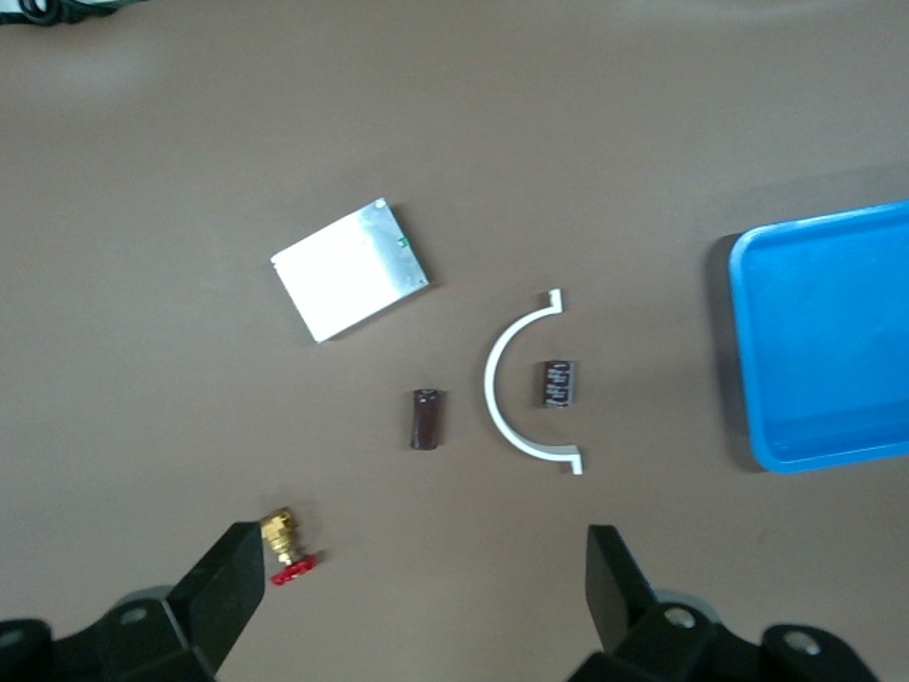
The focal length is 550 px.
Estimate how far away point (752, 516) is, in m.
0.618
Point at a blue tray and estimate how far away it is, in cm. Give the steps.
Position in the image: (818, 283)
Edges: (816, 218), (846, 463)
Size in the image = √((846 − 816)² + (463 − 218)²) = 247 px
Physical size ≈ 26.1 cm
Distance from the camera = focal length × physical size / size in the image = 550 × 26.1 / 247 = 58.1 cm
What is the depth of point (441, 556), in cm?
62.5
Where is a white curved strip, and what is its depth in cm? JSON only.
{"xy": [554, 453], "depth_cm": 59.1}
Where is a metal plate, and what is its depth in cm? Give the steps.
Position in the image: (351, 269)
Edges: (293, 300), (406, 240)
Size in the image = √((406 − 293)² + (300 − 240)²) = 128 px
Physical size ≈ 13.1 cm
Distance from the camera = focal length × physical size / size in the image = 550 × 13.1 / 128 = 56.3 cm
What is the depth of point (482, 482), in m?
0.617
